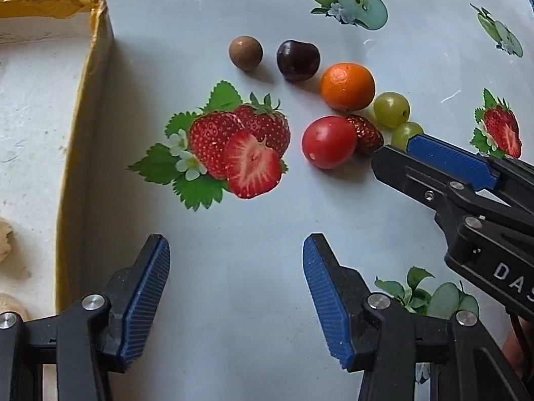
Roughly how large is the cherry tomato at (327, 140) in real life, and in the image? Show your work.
Real size: about 2.8 cm
Opposite edges: (313, 122), (345, 161)
Size in the image = sqrt((345 - 313)^2 + (161 - 122)^2) = 50 px
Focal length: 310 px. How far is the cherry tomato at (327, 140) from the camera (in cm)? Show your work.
Distance = focal length * real size / size in the image = 310 * 2.8 / 50 = 17.4 cm
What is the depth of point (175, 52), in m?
0.195
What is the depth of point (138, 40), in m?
0.192
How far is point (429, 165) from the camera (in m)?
0.124
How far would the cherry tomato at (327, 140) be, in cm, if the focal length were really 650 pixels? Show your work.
Distance = focal length * real size / size in the image = 650 * 2.8 / 50 = 36.4 cm
